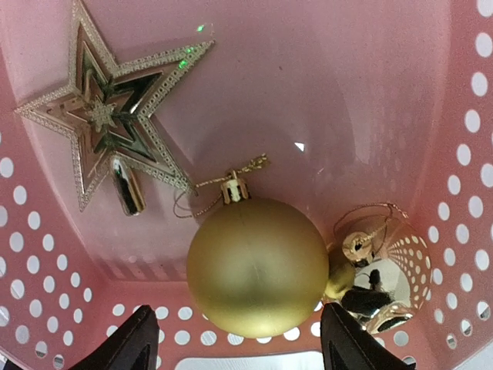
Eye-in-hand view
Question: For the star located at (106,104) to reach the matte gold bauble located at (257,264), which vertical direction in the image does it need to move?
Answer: down

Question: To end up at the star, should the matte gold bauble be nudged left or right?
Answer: left

